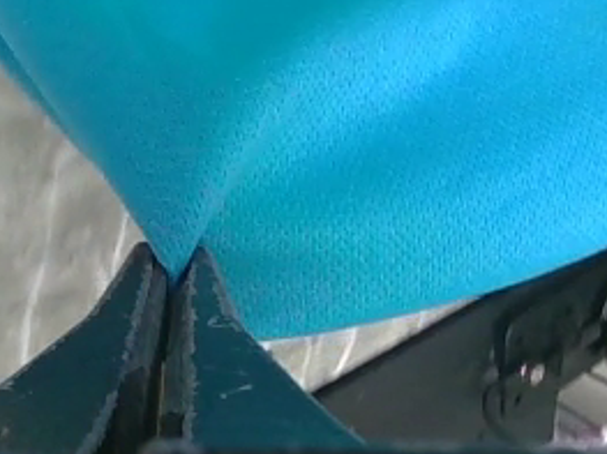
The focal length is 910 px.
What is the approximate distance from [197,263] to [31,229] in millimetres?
192

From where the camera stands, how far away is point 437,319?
47.1cm

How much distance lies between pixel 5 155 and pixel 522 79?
17.8 centimetres

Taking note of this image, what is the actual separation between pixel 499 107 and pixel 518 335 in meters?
0.337

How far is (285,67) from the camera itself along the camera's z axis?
0.168m

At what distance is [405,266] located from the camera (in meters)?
0.169

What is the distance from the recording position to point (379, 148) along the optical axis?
0.172 metres

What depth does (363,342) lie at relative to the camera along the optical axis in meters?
0.439

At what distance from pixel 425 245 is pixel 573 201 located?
36mm

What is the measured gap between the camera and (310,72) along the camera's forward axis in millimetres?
169

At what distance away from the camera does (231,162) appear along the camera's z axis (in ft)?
0.497

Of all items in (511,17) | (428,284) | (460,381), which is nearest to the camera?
(428,284)

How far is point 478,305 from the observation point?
485 millimetres

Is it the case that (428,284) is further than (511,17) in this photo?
No

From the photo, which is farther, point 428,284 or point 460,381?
point 460,381

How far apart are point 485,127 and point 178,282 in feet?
0.268

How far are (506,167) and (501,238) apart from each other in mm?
14

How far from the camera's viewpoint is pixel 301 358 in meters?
0.417

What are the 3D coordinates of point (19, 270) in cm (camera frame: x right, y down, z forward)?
(-10.0, 1.5, 31.2)

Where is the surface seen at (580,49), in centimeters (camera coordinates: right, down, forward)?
(5.8, -3.8, 19.5)

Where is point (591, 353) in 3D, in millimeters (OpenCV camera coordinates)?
(167, 73, 553)

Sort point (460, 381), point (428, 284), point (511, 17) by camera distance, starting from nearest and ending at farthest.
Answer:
point (428, 284), point (511, 17), point (460, 381)
